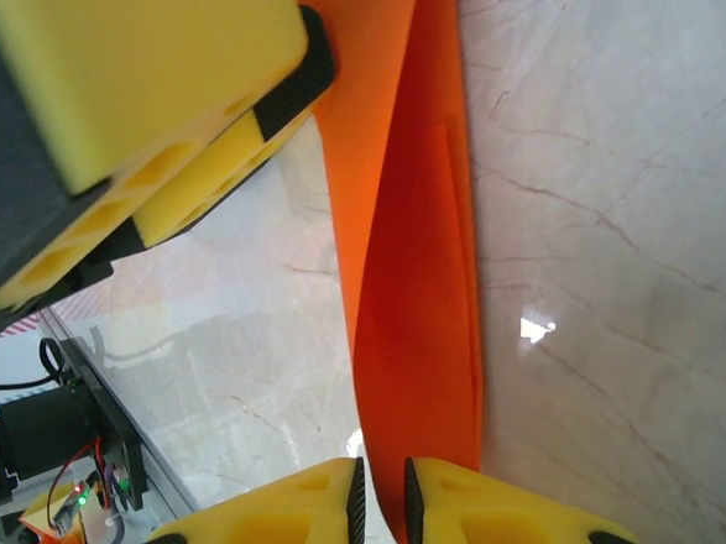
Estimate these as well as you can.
Looking at the wrist feed, should the fingers be moved up or down to point at the orange sheet near <391, 114>? Answer: up
Would a 4.3 cm advance of the TCP along its approach vector fall short of the orange sheet near <391, 114>? True or false? Answer: false
